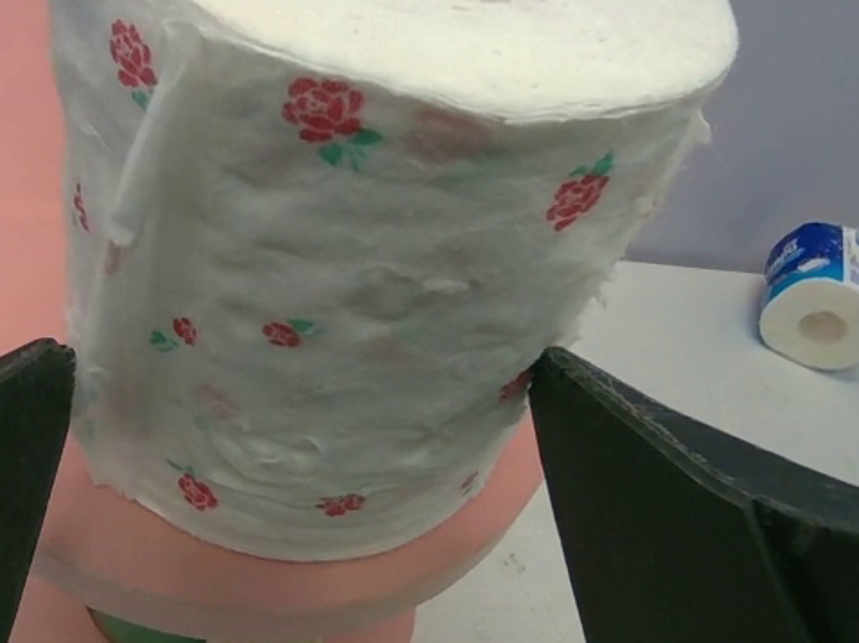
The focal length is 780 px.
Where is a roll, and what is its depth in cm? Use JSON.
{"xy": [394, 47], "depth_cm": 8.8}
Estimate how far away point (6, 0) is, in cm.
30.5
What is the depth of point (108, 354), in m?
0.128
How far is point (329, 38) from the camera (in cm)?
8.6
